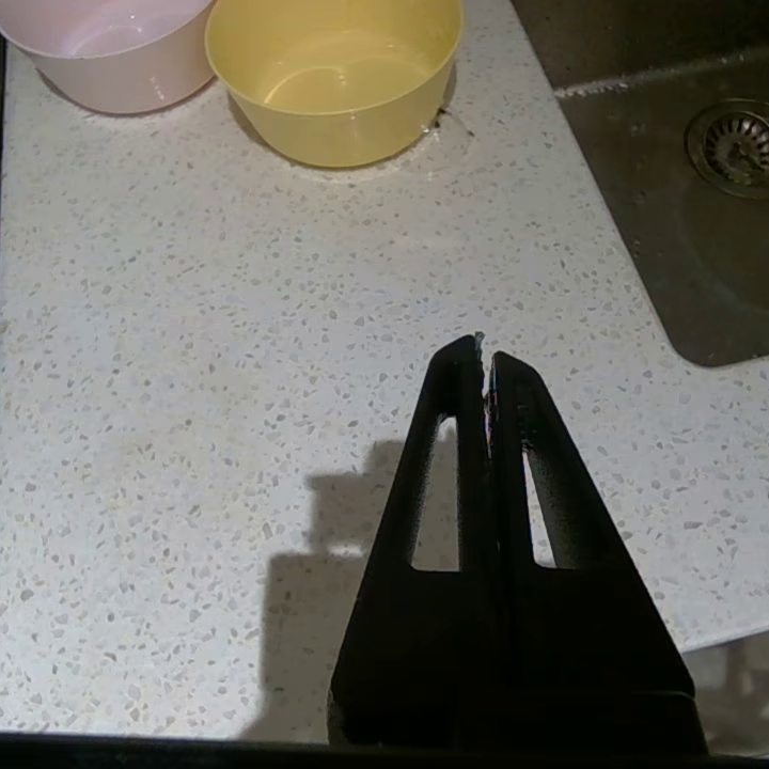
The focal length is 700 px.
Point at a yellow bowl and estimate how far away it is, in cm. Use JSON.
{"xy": [330, 65], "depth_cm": 37.7}
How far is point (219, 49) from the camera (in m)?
0.327
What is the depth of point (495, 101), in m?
0.369
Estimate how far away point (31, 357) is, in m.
0.315
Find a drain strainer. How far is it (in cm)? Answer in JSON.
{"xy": [748, 137], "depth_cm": 65.6}
